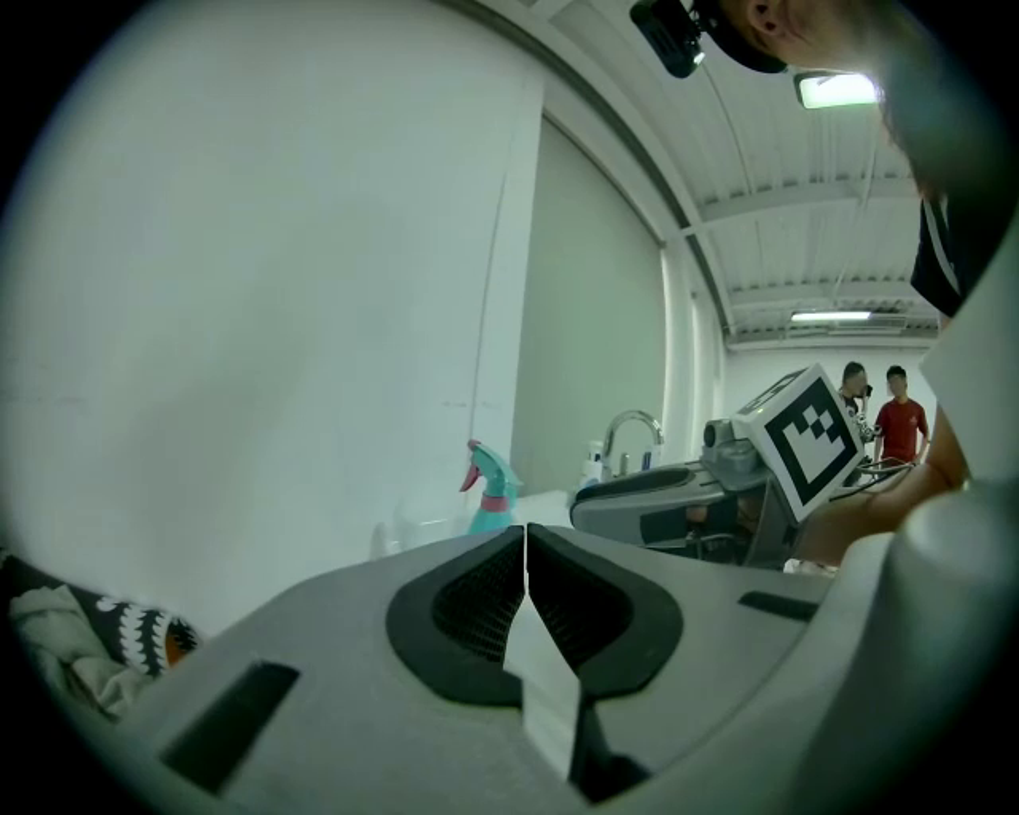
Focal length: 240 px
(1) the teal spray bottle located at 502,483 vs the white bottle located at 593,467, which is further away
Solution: the white bottle
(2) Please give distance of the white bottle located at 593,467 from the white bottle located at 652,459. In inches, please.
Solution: 13.6 inches
